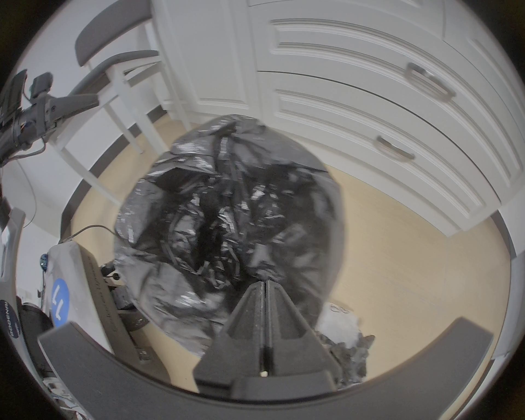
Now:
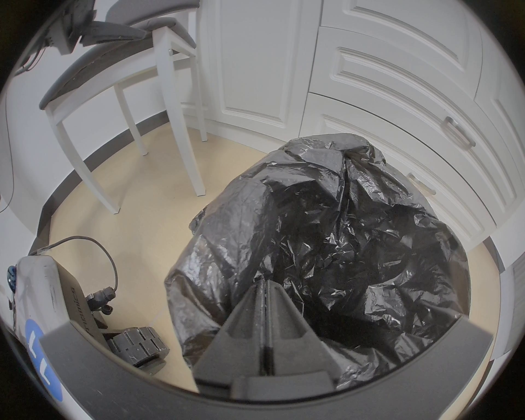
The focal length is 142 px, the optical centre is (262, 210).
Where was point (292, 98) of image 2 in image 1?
[247, 80]
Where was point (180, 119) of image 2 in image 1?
[147, 127]
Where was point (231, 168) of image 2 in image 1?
hidden
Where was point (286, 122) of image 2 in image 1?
[248, 103]
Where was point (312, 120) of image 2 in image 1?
[268, 97]
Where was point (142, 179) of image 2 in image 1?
[139, 175]
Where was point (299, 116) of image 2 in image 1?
[257, 96]
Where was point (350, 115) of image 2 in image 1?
[301, 84]
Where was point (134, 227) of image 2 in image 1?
hidden
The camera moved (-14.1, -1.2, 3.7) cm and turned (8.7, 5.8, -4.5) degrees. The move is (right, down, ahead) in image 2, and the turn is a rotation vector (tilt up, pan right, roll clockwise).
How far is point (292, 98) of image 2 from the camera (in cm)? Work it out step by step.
Same point in image 1: (247, 80)
Lens distortion: too large to triangulate
Depth ≈ 34.1 cm
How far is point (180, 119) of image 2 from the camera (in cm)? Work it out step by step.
Same point in image 1: (147, 127)
Lens distortion: too large to triangulate
Depth ≈ 23.4 cm
